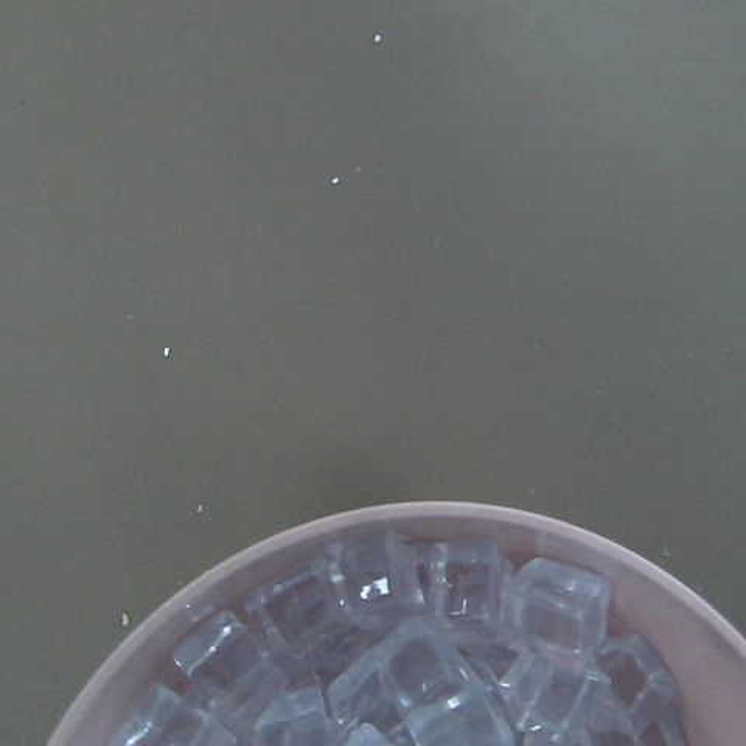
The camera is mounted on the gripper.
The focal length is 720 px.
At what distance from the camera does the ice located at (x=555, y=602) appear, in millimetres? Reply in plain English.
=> From where the picture was taken, the ice located at (x=555, y=602) is about 198 mm away.
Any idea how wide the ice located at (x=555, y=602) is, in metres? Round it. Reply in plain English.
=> The ice located at (x=555, y=602) has a width of 0.03 m.
